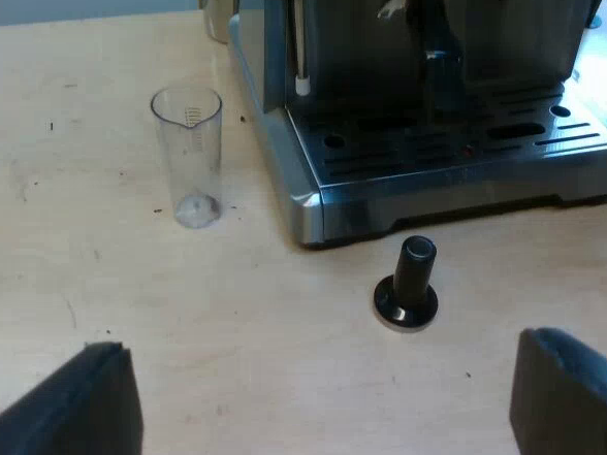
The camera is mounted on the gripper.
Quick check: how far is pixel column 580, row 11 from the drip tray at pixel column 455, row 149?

approx. 18.3cm

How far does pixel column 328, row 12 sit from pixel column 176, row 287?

approx. 25.1cm

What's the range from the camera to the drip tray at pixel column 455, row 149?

approx. 54.1cm

